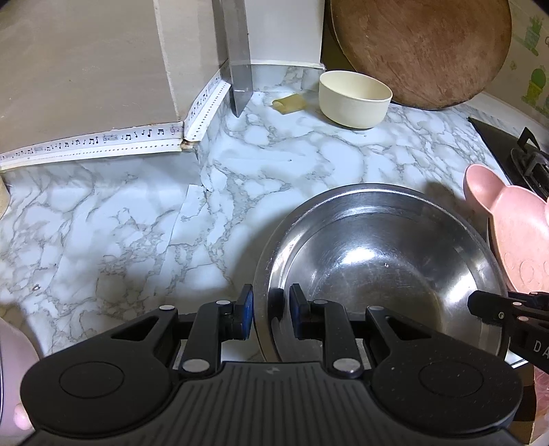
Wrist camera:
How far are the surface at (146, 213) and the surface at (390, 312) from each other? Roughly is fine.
9in
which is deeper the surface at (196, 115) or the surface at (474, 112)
the surface at (474, 112)
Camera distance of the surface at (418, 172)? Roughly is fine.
11in
